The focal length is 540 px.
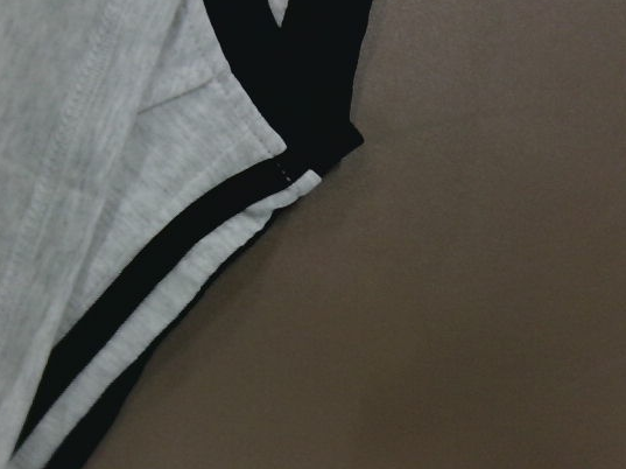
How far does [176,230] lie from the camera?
17.8cm

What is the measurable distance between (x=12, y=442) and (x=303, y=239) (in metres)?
0.112

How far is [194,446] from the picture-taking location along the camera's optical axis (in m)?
0.181

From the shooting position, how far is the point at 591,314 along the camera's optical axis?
0.711 feet

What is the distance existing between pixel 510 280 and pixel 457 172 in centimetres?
4.7

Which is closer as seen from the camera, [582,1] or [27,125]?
[27,125]

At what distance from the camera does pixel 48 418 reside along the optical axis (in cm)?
17.0

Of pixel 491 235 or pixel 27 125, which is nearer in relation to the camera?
pixel 27 125

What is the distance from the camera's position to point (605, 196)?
0.713 feet

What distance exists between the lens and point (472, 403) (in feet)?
0.672

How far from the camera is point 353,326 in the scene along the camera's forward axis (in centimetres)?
19.4

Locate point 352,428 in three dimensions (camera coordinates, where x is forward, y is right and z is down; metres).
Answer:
(0.194, 0.014, 0.070)

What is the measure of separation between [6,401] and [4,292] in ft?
0.111

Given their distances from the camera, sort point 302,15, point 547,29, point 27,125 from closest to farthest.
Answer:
point 27,125, point 302,15, point 547,29

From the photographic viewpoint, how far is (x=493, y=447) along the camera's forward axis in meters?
0.207

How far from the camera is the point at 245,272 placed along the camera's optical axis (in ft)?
0.606

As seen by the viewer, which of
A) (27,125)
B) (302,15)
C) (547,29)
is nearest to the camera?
(27,125)

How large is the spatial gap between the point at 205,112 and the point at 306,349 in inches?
3.48

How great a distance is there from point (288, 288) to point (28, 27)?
0.117 meters

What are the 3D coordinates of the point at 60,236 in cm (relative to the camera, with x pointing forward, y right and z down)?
(17.0, -8.0, 0.1)

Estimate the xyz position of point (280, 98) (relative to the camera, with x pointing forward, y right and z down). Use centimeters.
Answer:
(18.6, -1.1, -4.7)

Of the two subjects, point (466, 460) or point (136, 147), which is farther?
point (466, 460)

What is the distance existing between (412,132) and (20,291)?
0.141 meters
